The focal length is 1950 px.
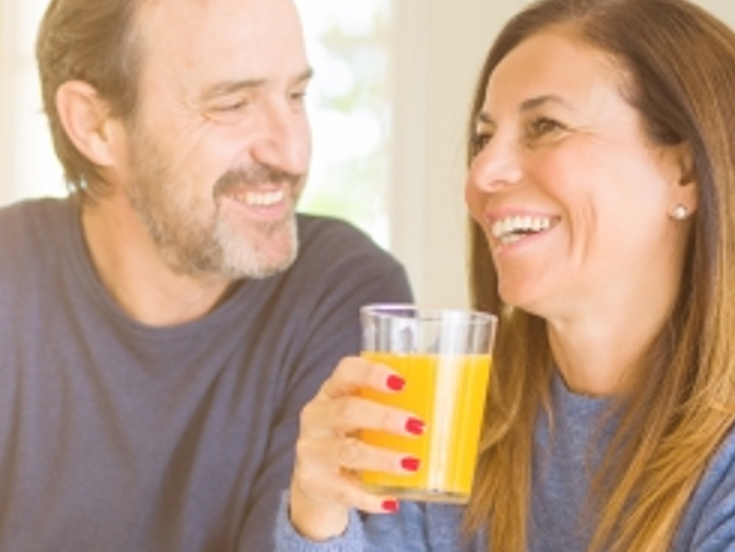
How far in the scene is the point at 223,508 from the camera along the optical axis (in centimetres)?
187

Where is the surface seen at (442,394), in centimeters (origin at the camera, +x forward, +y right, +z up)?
(135, 5, -8)

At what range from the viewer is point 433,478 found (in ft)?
4.44

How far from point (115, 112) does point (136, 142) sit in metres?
0.06

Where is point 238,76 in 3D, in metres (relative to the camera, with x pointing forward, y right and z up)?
(1.97, -0.13, 0.20)

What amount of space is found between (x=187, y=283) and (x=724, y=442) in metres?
0.67

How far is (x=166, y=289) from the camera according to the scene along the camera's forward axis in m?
1.99

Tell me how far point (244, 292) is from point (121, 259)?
136mm

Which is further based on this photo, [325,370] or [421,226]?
[421,226]

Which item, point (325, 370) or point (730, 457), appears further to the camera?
point (325, 370)

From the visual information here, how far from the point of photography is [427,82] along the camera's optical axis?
3.57 meters

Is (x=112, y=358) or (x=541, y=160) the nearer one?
(x=541, y=160)

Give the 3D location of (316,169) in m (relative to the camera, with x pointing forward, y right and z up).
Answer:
(4.43, -0.12, 0.24)

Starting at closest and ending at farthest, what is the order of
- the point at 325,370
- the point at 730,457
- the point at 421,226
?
1. the point at 730,457
2. the point at 325,370
3. the point at 421,226

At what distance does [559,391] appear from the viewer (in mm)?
1682

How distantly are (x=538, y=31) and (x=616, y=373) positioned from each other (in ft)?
1.00

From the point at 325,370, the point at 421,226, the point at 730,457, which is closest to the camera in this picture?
the point at 730,457

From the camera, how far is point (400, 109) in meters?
4.18

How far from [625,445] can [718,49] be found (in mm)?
335

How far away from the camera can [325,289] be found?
193 centimetres

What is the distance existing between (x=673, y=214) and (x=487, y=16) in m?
1.82

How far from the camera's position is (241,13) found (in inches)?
77.9

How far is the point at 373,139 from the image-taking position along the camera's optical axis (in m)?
4.36
